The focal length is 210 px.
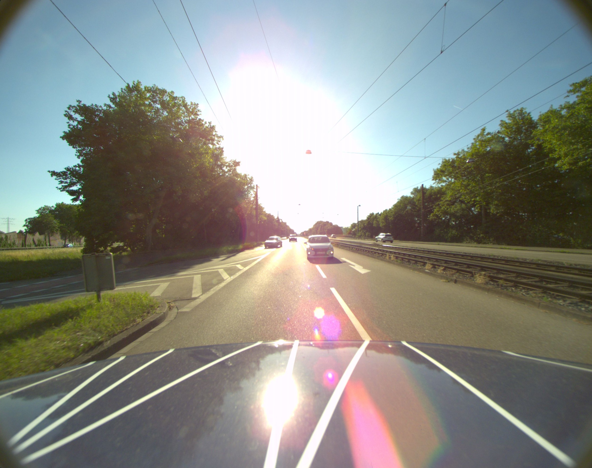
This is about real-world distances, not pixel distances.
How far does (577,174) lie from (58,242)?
128 meters

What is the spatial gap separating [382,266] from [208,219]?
97.6 ft

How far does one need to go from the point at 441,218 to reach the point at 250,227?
40494 millimetres

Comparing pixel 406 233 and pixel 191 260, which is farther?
pixel 406 233

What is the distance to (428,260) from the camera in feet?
38.9

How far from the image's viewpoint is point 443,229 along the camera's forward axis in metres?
36.7

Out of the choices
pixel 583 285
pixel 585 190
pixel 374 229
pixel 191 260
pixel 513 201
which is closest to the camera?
pixel 583 285

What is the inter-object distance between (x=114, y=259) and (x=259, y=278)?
50.2ft

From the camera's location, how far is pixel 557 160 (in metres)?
20.7

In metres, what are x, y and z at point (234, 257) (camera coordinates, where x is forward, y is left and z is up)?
(16.85, 5.07, -1.74)

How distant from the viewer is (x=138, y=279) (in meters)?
9.24

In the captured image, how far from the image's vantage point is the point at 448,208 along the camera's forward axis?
36.0 metres

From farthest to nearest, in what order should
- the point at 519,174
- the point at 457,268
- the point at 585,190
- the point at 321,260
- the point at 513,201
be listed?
1. the point at 519,174
2. the point at 513,201
3. the point at 585,190
4. the point at 321,260
5. the point at 457,268

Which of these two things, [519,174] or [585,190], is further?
[519,174]

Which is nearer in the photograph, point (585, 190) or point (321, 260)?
point (321, 260)

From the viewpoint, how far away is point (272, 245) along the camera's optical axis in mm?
26388

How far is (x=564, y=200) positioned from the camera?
20.0 m

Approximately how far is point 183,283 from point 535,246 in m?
33.5

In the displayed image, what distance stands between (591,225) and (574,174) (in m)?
5.28

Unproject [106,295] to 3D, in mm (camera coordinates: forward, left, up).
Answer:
(4142, 3803, -1182)

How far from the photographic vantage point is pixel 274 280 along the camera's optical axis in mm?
7705

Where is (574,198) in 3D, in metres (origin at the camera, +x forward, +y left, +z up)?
(20.13, -26.84, 3.64)

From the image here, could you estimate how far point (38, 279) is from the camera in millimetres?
10308
